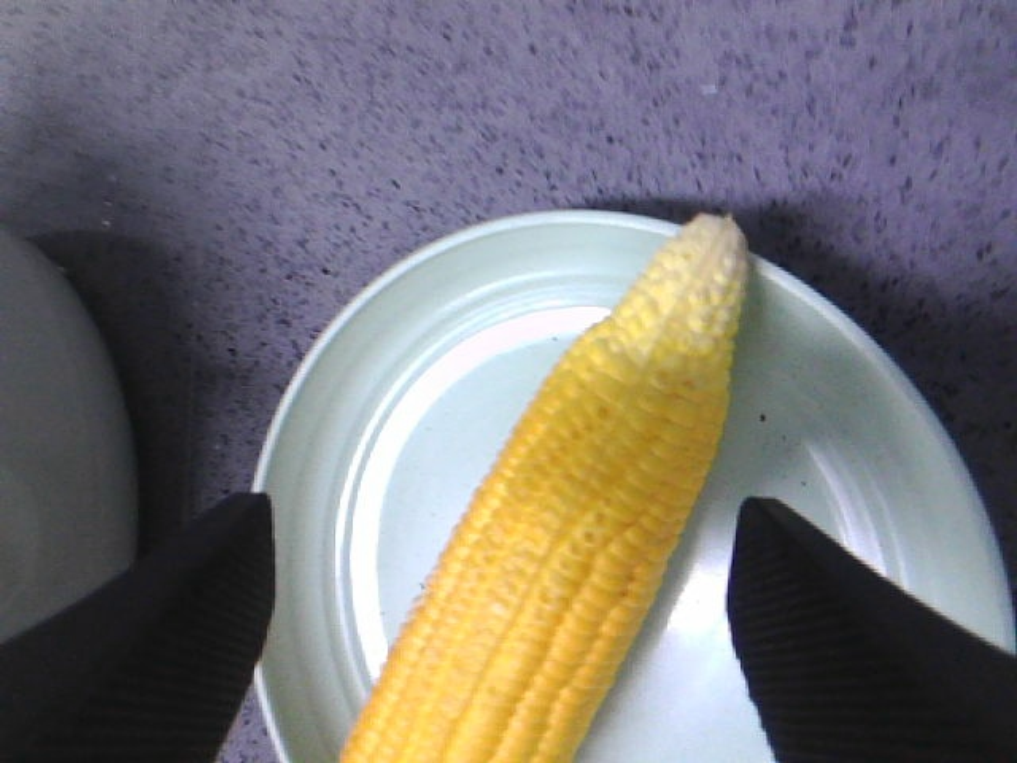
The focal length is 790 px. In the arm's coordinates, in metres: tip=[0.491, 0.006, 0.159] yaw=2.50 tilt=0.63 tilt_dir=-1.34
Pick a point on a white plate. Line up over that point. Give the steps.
White plate: pixel (401, 406)
Going straight down, the gripper lands at: (619, 507)
Offset right in the image ≈ -0.082 m
Offset up in the image ≈ 0.018 m
Image right, in the arm's axes = (cos(yaw), sin(yaw)) = (cos(2.50), sin(2.50)) = (-0.801, 0.598)
Image up, in the arm's axes = (-sin(yaw), cos(yaw)) = (-0.598, -0.801)
Move = offset right × image right + offset up × image up = -0.082 × (-0.801, 0.598) + 0.018 × (-0.598, -0.801) = (0.055, -0.063) m
New position = tip + move = (0.491, 0.006) + (0.055, -0.063) = (0.546, -0.057) m
Length of the move = √(0.055² + (-0.063)²) = 0.084 m
Already lined up (within 0.02 m)? 0.084 ≥ 0.02, so no
